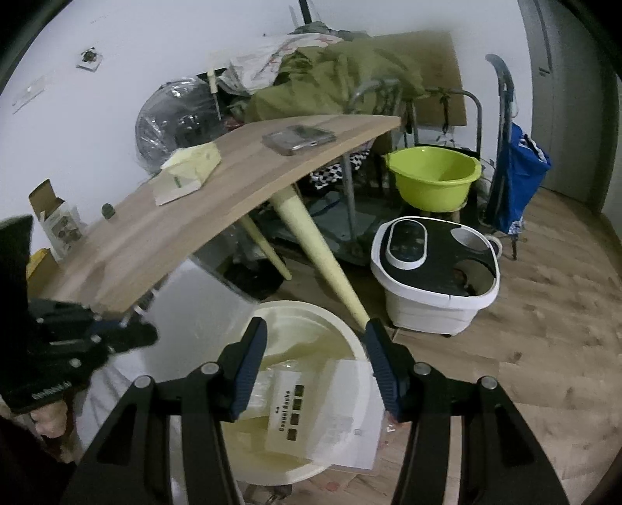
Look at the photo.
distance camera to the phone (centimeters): 33.6
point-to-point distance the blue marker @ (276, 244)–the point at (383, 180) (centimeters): no blue marker in this image
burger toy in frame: no
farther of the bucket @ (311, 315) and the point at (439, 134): point at (439, 134)
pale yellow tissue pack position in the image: (187, 175)
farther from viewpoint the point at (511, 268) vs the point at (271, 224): point at (271, 224)
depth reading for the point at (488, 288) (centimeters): 55.9
